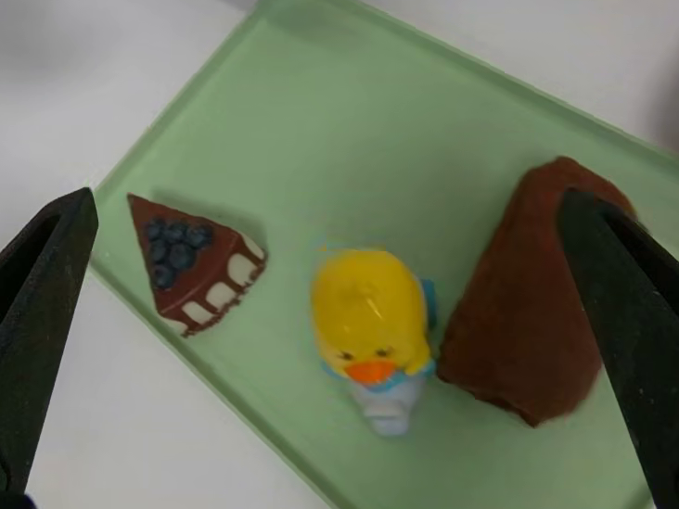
the depth at the green tray seen at (323, 108)? Roughly is fine.
=> 17 in
Please tell me the depth of the spot at (237, 97) as seen from the camera. Roughly is fine.
=> 17 in
Which one is farther, camera-wise: the spot at (11, 392) or the spot at (580, 134)?
=> The spot at (580, 134)
